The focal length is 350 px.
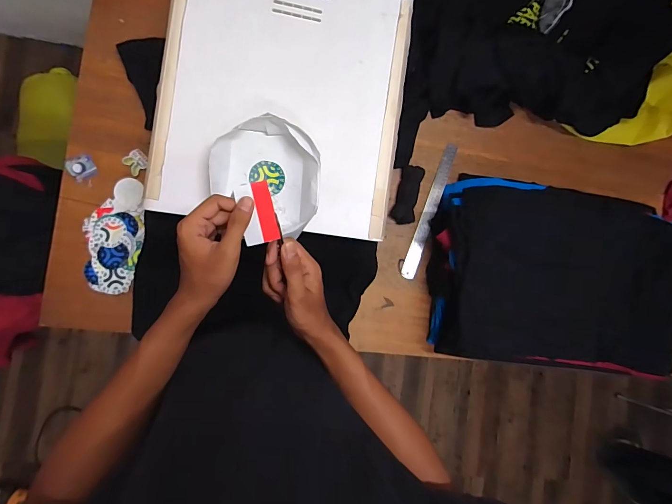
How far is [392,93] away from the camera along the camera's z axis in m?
0.60

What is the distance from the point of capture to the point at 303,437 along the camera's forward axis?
1.226 feet

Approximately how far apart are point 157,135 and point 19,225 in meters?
0.59

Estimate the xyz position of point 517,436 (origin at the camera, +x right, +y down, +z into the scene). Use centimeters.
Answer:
(87.1, 88.5, 174.1)

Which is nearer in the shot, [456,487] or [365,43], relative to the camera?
[365,43]

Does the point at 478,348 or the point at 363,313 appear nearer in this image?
the point at 478,348

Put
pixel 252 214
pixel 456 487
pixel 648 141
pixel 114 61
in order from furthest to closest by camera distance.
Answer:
1. pixel 456 487
2. pixel 648 141
3. pixel 114 61
4. pixel 252 214

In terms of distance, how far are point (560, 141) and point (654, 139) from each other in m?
0.22

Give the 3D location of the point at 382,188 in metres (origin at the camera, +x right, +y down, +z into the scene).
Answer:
(0.080, -0.111, 0.602)

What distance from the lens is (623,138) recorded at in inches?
33.91

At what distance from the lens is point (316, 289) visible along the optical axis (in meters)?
0.42

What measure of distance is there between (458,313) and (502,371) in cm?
123.4

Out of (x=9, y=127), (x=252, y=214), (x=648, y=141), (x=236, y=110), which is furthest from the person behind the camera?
(x=9, y=127)

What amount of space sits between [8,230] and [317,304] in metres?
0.88

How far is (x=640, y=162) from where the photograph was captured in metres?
0.91

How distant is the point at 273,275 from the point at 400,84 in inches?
16.55

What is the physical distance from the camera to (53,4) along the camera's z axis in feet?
4.47

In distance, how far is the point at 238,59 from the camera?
1.791 feet

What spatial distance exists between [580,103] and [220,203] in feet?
2.88

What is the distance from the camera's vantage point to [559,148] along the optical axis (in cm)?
85.5

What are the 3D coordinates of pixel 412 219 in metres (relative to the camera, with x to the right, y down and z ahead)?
(0.165, -0.071, 0.757)

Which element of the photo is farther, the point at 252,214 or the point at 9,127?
the point at 9,127

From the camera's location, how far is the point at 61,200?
636mm
